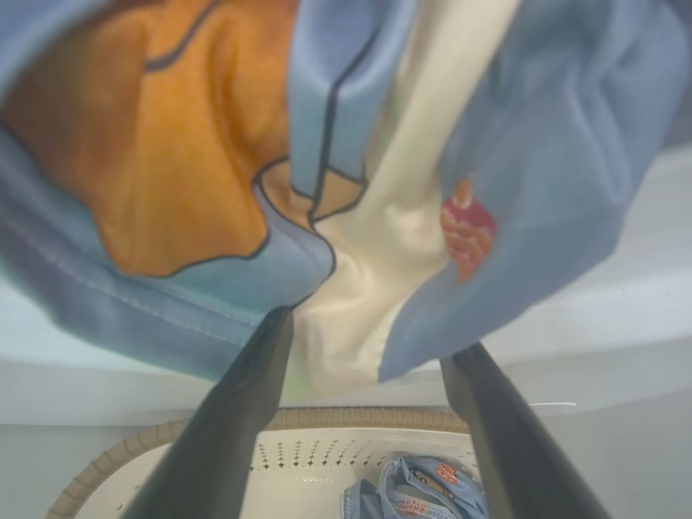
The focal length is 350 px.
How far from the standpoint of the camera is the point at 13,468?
0.280 meters

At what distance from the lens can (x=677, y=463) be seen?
0.301 meters

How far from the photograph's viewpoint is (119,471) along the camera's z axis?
19.6 centimetres

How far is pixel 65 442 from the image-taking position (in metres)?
0.293
